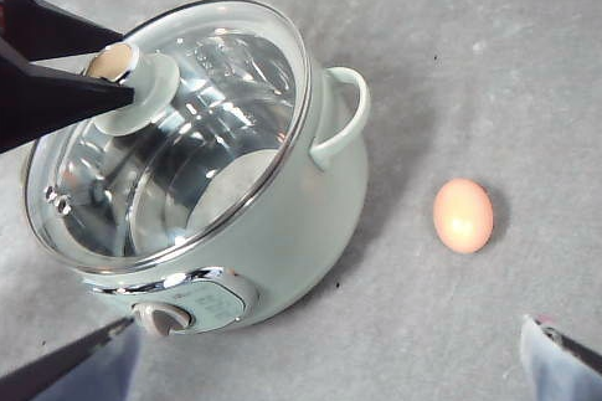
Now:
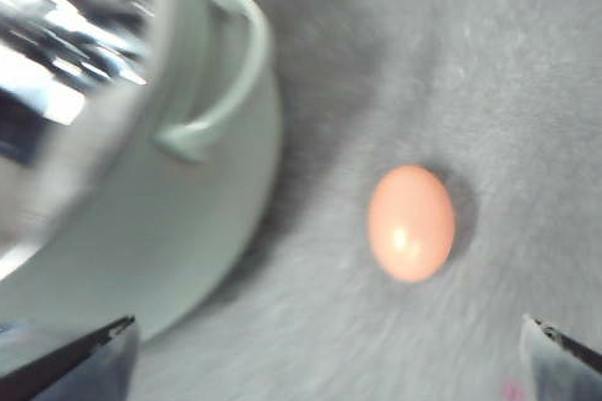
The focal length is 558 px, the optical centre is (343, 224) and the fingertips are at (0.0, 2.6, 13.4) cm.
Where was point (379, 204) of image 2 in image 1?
[440, 204]
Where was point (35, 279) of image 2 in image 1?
[225, 244]
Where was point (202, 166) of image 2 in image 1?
[329, 175]
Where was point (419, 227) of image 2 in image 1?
[470, 216]
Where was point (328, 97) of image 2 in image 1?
[398, 148]
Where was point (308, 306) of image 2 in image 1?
[394, 283]
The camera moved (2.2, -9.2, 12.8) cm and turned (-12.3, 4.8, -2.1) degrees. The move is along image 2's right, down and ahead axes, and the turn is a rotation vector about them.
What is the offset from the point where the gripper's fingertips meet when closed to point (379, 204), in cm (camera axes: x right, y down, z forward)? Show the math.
Same point in image 1: (440, 204)
Lens distortion: small
Without the rotation = (440, 204) rotated by (12.3, -4.8, 2.1) degrees = (397, 85)
Disparity in y = 85 - 204 = -119 px
Pixels from centre = 85 - 224 = -139 px
Depth = (focal length × move down - pixels from centre × move ahead) / disparity = (558 × (-9.2) - (-139) × 12.8) / (-119) = (-5133.6 - (-1779.2)) / (-119) = -3354.4 / (-119) = 28.2 cm
Right of the camera = (x - centre x) × depth / focal length = (379 - 343) × 28.2 / 558 = 1.8 cm
Down from the camera = (y - centre y) × depth / focal length = (204 - 224) × 28.2 / 558 = -1.0 cm
From the fingertips = (right, down, depth) - fingertips = (1.8, -1.0, 28.2) - (0.0, 2.6, 13.4) = (1.8, -3.6, 14.8) cm
Between the fingers? no
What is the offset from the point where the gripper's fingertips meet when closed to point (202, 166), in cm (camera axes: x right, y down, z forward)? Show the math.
Same point in image 1: (329, 175)
Lens distortion: small
Without the rotation = (329, 175) rotated by (12.3, -4.8, 2.1) degrees = (284, 48)
Disparity in y = 48 - 166 = -118 px
Pixels from centre = 48 - 224 = -176 px
Depth = (focal length × move down - pixels from centre × move ahead) / disparity = (558 × (-9.2) - (-176) × 12.8) / (-118) = (-5133.6 - (-2252.8)) / (-118) = -2880.8 / (-118) = 24.4 cm
Right of the camera = (x - centre x) × depth / focal length = (202 - 343) × 24.4 / 558 = -6.2 cm
Down from the camera = (y - centre y) × depth / focal length = (166 - 224) × 24.4 / 558 = -2.5 cm
From the fingertips = (right, down, depth) - fingertips = (-6.2, -2.5, 24.4) - (0.0, 2.6, 13.4) = (-6.2, -5.1, 11.0) cm
Between the fingers? no
